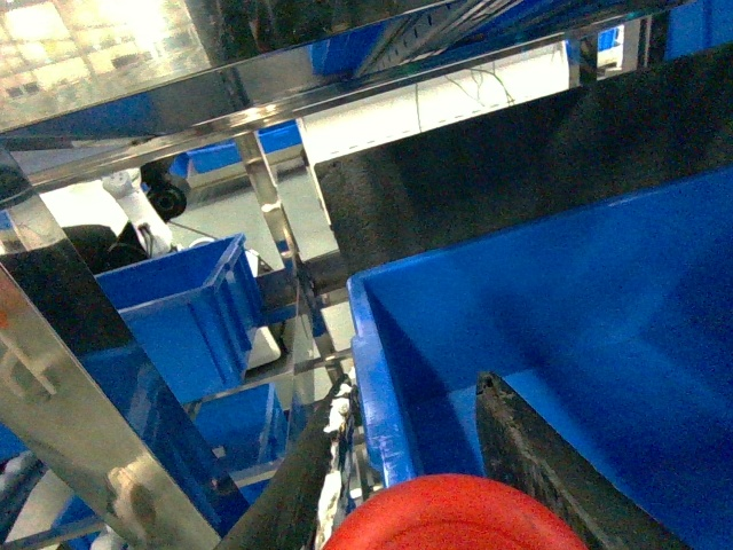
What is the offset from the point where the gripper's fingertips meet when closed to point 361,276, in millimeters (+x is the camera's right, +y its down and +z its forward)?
(-24, -31, 342)

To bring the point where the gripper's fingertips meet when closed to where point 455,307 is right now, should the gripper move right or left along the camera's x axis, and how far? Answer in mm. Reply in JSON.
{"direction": "right", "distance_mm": 69}

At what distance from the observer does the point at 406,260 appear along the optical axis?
0.448 metres

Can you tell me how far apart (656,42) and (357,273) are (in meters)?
0.761

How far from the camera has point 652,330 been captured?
512 millimetres

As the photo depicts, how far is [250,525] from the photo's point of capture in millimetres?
62

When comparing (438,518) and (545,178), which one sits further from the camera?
(545,178)

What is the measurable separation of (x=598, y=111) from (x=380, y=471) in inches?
15.06

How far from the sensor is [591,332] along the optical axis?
0.504m

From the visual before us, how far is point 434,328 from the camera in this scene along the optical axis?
0.473m

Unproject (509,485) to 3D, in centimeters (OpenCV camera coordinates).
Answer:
(2.3, 3.6, 8.1)

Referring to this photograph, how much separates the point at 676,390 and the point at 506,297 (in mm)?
181

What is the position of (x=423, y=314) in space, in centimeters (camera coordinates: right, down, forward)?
(4.5, 3.0, 46.4)

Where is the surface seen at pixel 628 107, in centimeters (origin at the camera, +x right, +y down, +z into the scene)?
(23.6, -16.8, 43.3)

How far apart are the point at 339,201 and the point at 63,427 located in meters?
0.309

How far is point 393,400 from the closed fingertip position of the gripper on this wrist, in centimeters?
18.7

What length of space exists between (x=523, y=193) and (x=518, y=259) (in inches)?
2.56

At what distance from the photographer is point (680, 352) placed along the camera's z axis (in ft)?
1.565

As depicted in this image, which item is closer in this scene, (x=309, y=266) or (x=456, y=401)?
(x=456, y=401)

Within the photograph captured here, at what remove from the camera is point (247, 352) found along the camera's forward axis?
76.5cm

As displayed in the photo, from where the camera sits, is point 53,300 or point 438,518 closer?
point 438,518

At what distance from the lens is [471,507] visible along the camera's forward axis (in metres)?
0.067

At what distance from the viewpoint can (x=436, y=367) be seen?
493 millimetres

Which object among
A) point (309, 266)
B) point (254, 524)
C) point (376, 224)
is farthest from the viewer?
point (309, 266)

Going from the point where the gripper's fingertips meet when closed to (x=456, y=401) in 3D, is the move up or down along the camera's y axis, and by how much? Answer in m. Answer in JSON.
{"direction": "down", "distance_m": 0.103}

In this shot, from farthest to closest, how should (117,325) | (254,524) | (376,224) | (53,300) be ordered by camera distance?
(376,224) > (117,325) > (53,300) > (254,524)

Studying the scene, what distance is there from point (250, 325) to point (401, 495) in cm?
78.7
